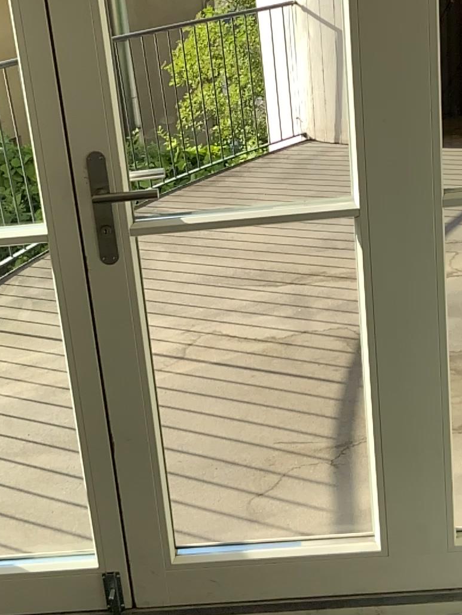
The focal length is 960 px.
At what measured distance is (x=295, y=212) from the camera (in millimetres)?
1884

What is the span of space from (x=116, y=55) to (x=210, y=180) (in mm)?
365

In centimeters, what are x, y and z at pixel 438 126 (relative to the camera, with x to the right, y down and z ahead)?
(41, -36, 189)

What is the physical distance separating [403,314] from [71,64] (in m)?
0.82

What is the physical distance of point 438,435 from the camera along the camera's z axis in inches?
81.2

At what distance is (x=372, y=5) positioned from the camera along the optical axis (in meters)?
1.74

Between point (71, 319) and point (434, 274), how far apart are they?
2.44ft

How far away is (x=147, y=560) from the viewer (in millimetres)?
2173

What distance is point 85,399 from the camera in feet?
6.68

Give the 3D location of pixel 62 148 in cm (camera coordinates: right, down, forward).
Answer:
(-33, -31, 184)

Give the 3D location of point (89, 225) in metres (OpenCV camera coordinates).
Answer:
(-0.28, -0.16, 1.90)

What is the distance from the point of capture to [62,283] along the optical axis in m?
1.95

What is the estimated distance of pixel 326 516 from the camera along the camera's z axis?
270 centimetres

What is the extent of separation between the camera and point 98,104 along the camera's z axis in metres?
1.82

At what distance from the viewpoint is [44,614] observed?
2.23 m

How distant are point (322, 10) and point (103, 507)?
116cm
